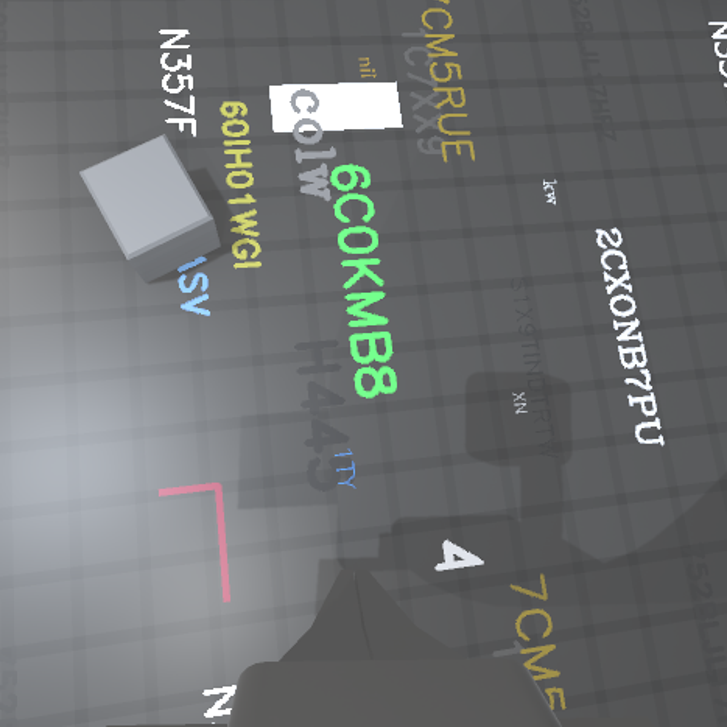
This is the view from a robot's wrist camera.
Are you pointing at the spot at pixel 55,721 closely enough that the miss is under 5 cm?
no
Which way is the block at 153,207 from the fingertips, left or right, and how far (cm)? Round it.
7 cm left
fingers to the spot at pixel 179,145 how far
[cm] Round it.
18 cm
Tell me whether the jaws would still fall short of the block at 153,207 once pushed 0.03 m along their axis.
yes
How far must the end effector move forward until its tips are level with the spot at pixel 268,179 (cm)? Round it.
8 cm
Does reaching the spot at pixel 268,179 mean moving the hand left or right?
left
